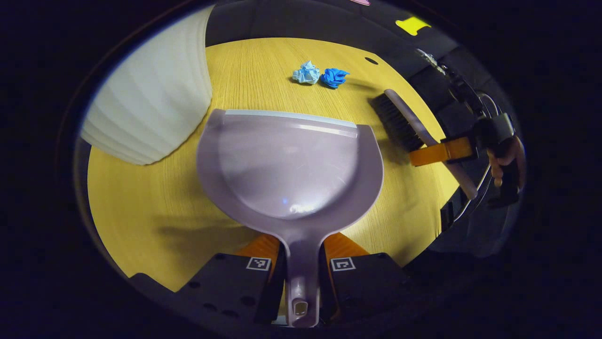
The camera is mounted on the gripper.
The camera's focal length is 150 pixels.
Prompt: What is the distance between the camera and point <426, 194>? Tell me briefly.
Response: I'd say 22.2 cm.

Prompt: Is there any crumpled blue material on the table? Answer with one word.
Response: Yes

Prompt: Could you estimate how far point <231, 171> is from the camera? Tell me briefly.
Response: Approximately 14.9 cm.

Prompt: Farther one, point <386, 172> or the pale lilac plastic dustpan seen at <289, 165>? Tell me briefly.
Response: The more distant is point <386, 172>.

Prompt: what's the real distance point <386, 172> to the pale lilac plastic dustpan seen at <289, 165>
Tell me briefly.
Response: 15.5 cm

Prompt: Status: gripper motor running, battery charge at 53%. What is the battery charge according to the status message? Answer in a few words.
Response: 53%

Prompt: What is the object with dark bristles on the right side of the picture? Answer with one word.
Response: Brush

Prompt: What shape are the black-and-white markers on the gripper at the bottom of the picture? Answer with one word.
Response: Square

